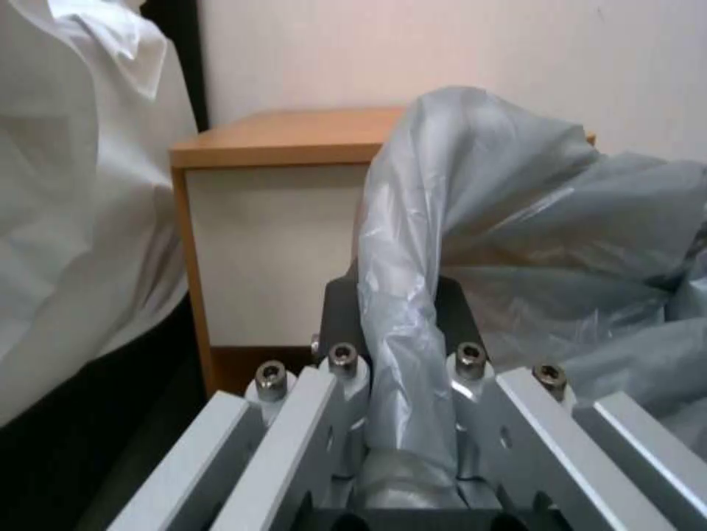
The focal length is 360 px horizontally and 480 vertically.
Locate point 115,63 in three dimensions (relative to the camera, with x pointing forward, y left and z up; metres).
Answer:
(0.373, 0.250, 0.158)

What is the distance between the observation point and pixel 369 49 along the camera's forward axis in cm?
60.5

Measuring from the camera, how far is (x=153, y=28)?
1.393 ft

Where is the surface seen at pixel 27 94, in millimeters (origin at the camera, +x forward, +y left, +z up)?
(180, 165, 64)

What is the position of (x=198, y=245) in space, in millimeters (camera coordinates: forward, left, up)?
(359, 155, 15)

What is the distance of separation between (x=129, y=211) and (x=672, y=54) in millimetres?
812

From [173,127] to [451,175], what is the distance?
0.460 meters

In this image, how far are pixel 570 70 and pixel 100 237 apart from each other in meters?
0.692

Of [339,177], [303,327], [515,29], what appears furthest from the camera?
[515,29]

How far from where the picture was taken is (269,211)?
13.59 inches

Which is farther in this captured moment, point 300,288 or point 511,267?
point 300,288

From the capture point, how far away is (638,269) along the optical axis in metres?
0.148

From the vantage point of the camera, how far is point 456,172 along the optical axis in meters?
0.119

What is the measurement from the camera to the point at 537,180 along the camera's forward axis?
125mm

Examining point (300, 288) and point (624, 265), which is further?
point (300, 288)

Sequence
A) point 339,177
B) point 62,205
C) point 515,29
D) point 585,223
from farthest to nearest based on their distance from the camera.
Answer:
point 515,29
point 339,177
point 62,205
point 585,223

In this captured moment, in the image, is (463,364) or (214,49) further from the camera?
(214,49)

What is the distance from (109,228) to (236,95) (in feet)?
1.178

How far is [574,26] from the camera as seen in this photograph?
1.908 ft

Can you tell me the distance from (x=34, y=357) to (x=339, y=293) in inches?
10.11

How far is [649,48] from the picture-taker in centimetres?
58.6

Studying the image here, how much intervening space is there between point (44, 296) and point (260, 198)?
0.173m

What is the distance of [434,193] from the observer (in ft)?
0.365
